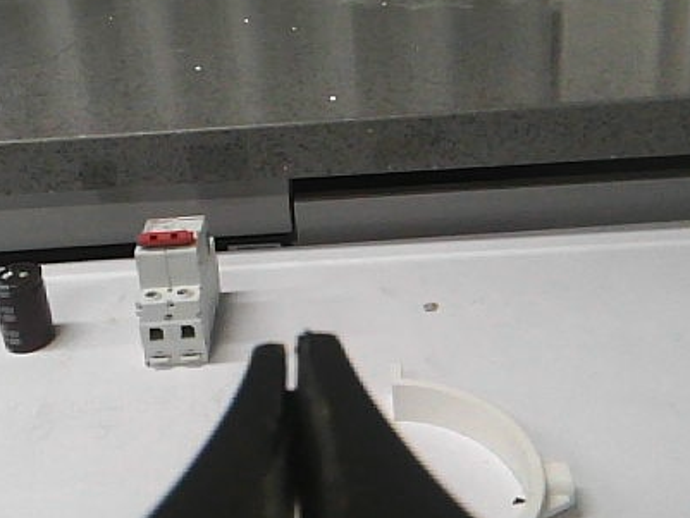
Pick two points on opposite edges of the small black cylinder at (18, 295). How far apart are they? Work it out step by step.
Real span ≈ 5.3 cm
Opposite edges: (12, 264), (31, 351)
Apparent span = √((31 - 12)² + (351 - 264)²) = 89 px
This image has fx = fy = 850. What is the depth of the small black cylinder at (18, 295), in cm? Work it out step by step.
Depth = focal length · real span / apparent span = 850 · 5.3 / 89 = 50.6 cm
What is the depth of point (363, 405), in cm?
9.3
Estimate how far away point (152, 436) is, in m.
0.43
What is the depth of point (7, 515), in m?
0.39
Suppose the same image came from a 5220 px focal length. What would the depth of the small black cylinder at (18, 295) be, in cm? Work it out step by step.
Depth = focal length · real span / apparent span = 5220 · 5.3 / 89 = 310.9 cm
